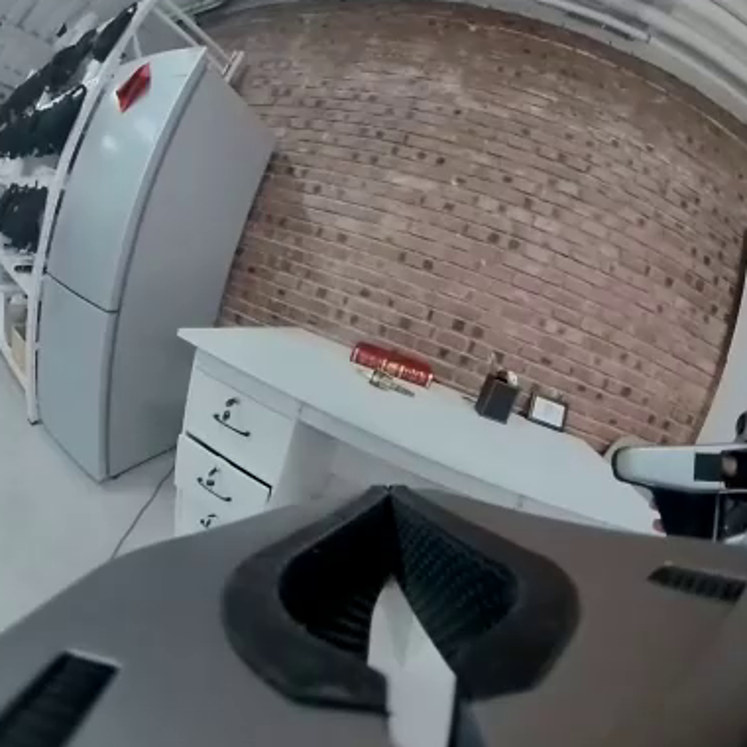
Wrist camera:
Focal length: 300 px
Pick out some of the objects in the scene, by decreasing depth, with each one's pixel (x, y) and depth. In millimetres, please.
- small picture frame: [547, 411], 979 mm
- red box: [366, 354], 930 mm
- black pen holder: [496, 400], 815 mm
- white desk: [274, 417], 630 mm

